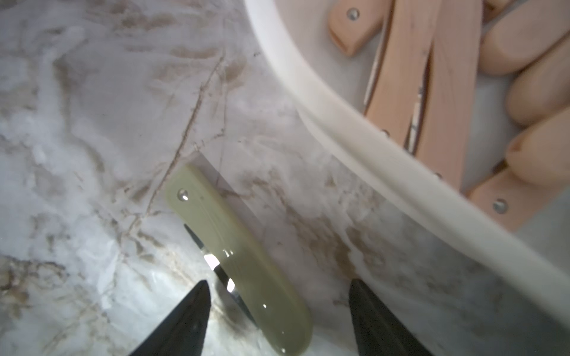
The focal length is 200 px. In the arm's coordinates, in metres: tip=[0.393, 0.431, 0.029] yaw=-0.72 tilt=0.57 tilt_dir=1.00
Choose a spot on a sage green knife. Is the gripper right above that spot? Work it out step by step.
Sage green knife: at (237, 262)
Spot straight below the gripper: (281, 290)
Error right in the image ~ -0.020 m
Error up in the image ~ 0.013 m
Image right, in the arm's axes = (cos(yaw), sin(yaw)) = (cos(-0.72), sin(-0.72)) = (0.752, -0.659)
Image up, in the arm's axes = (-sin(yaw), cos(yaw)) = (0.659, 0.752)
Move = error right * image right + error up * image up = -0.020 * (0.752, -0.659) + 0.013 * (0.659, 0.752) = (-0.006, 0.023) m
Goal = tip + move = (0.393, 0.431) + (-0.006, 0.023) = (0.387, 0.454) m
Length of the move = sqrt((-0.006)**2 + 0.023**2) = 0.024 m
Lined up (within 0.02 m)? 0.024 >= 0.02, so no
